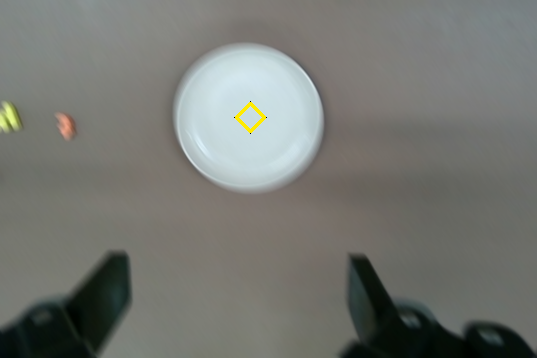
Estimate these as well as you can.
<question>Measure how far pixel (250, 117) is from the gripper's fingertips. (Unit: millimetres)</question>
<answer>368</answer>
